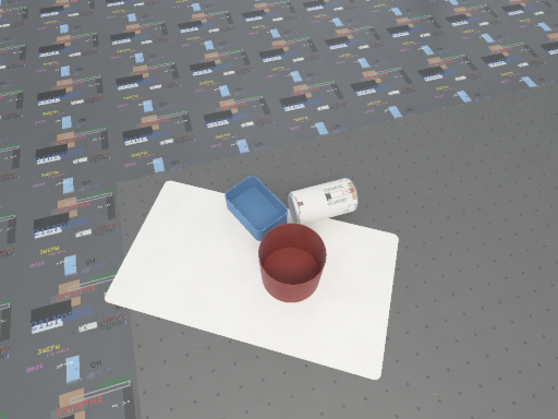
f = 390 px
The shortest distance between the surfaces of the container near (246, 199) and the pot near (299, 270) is 31 millimetres.
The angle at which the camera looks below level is 58 deg.
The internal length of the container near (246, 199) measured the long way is 109 millimetres.
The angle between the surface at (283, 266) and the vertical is 90 deg.
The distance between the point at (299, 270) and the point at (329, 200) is 139 millimetres.
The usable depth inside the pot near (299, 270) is 84 millimetres.
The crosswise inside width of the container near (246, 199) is 72 millimetres.
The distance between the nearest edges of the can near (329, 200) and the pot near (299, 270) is 35 millimetres.
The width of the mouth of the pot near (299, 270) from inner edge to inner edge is 108 millimetres.
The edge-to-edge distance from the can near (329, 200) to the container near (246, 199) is 10 millimetres.
